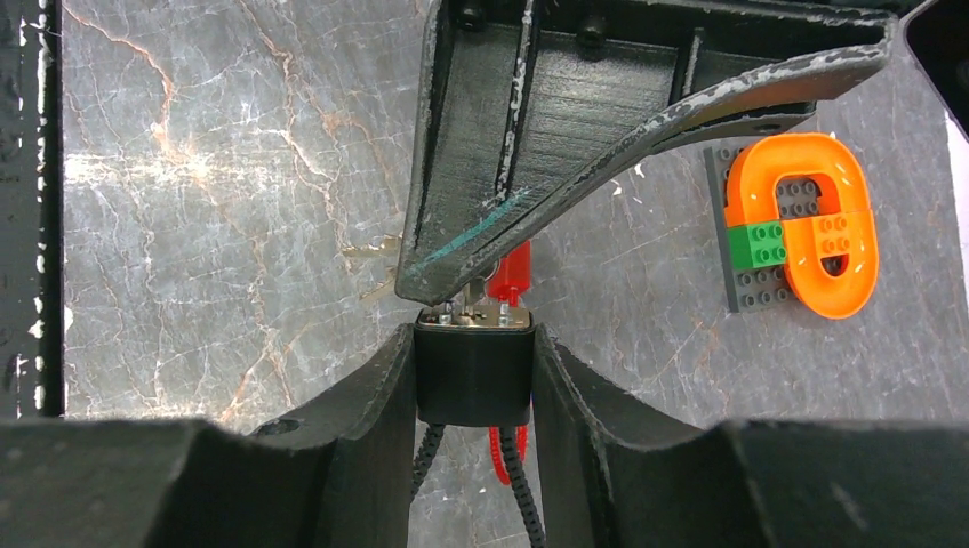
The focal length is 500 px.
Q1. I want to know how far the green brick at x=758, y=251 is from the camera. (in centimeters) Tell me briefly.
A1. Depth: 34.9 centimetres.

Q2. Not the length, the width: how wide is the green brick at x=758, y=251, in centimeters? Tell me briefly.
A2. Just about 3.6 centimetres.

